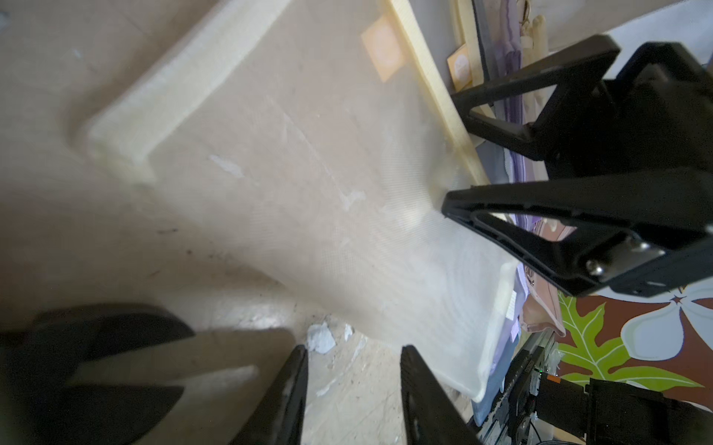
Q1. Say which is more distant from the camera: the spot at pixel (342, 108) or the spot at pixel (227, 17).
A1. spot at pixel (342, 108)

Q2. How far is the spot at pixel (644, 86) from where the picture was taken (millimetres)? A rough figure will do.
A2. 114

Q3. Camera-to-spot at pixel (581, 246) range (millimetres)? A rough figure will do.
A3. 106

Q4. how far past the spot at pixel (300, 180) is the spot at pixel (531, 78), depth-wise
[millimetres] A rough figure will do.
A4. 39

